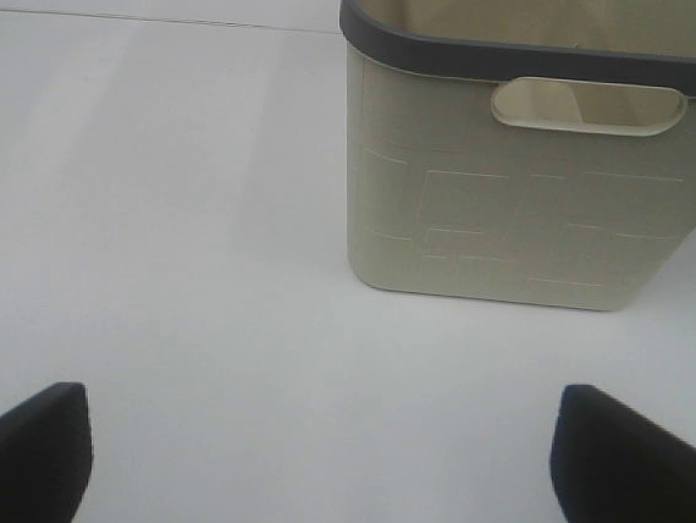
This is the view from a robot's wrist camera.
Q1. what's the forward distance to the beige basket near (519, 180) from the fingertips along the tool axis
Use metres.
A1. Roughly 0.235 metres.

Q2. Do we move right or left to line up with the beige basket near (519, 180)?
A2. Should be right.

